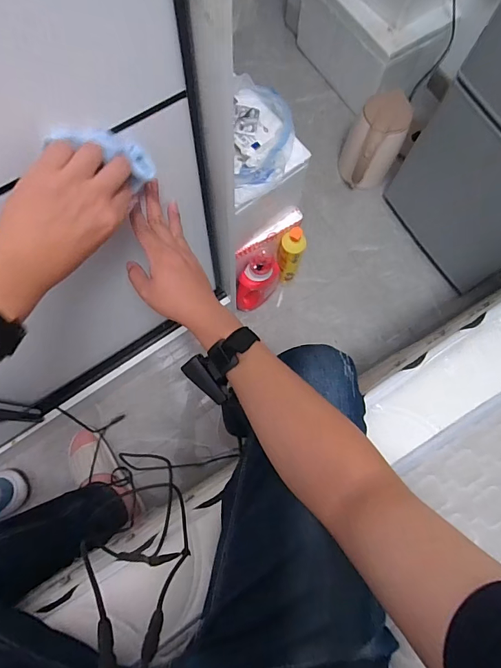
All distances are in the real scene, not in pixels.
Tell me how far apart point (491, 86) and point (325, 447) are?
833 millimetres

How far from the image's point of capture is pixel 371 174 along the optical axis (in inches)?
47.82

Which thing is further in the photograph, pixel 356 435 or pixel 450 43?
pixel 450 43

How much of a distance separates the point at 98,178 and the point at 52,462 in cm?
88.4

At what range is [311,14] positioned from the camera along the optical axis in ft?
4.31

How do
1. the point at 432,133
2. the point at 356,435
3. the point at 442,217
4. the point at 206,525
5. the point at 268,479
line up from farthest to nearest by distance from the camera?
the point at 442,217, the point at 432,133, the point at 206,525, the point at 268,479, the point at 356,435

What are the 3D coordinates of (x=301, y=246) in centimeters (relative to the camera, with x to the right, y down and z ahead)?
(12.3, -21.1, 93.5)

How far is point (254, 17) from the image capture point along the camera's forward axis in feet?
4.54

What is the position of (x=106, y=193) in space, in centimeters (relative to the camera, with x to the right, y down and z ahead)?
(-13.8, -13.5, 37.2)

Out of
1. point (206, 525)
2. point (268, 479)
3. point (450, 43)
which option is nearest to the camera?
point (268, 479)

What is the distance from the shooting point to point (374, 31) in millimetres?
1141

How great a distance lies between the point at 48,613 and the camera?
51.9cm

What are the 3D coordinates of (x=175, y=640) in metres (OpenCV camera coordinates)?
(-0.098, 0.402, 0.511)

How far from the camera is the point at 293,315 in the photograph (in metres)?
1.10

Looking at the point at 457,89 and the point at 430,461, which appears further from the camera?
the point at 457,89

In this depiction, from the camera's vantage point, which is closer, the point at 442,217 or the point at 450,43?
the point at 442,217

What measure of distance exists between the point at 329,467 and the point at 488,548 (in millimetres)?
351

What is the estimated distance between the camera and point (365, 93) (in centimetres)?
123.9

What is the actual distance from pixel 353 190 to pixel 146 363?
841 millimetres

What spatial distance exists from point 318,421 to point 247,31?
1557 mm

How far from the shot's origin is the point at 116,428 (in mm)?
1014

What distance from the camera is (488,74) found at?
2.556ft

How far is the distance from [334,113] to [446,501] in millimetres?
1275
